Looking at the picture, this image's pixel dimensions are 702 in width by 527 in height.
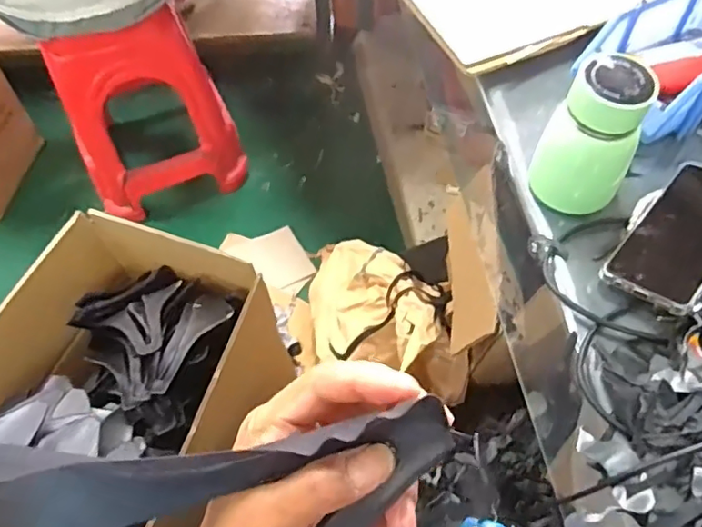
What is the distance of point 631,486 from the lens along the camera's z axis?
0.405m

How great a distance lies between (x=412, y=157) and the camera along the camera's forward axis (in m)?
1.554

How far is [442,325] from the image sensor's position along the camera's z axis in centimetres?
104.8

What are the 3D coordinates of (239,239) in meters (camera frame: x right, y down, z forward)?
(-0.321, -0.057, 1.689)

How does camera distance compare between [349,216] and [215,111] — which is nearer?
[215,111]

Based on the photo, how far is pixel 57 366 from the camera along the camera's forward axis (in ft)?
3.165

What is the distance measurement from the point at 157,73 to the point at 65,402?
0.950m

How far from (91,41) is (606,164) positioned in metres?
1.179

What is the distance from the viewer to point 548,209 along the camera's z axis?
56.6cm

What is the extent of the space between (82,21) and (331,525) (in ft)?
4.254

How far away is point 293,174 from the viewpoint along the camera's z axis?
177.1 centimetres

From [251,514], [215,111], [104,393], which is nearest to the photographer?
[251,514]

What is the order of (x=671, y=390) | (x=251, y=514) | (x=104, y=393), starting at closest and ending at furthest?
(x=251, y=514) → (x=671, y=390) → (x=104, y=393)

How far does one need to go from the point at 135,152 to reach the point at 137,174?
0.536ft

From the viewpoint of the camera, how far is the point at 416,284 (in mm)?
1113

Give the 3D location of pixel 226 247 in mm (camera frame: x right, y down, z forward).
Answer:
(-345, -33, 1628)

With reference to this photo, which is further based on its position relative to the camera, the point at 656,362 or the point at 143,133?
the point at 143,133

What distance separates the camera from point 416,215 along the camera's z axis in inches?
56.59

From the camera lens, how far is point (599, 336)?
1.558ft

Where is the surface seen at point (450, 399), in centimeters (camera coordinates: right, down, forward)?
(19.3, 26.6, 106.3)

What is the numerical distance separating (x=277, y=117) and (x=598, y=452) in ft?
5.820

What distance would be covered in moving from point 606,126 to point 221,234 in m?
1.427

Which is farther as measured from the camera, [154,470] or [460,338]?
[460,338]
